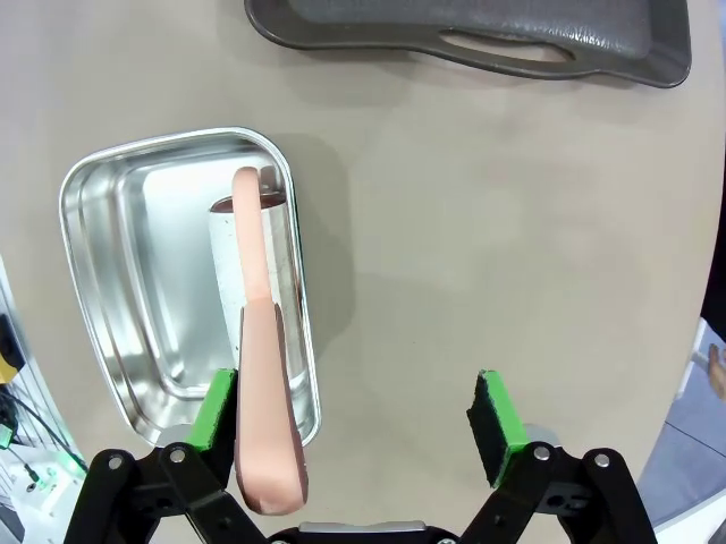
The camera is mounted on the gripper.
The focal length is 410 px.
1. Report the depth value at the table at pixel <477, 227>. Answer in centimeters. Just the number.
24.8
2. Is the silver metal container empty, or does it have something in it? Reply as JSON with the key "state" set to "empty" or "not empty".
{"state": "not empty"}
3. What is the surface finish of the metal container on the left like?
shiny and reflective
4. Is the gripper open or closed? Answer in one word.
Open
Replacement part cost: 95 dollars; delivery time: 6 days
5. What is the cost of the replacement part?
95 dollars
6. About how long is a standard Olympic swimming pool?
An Olympic swimming pool is 50 metres long.
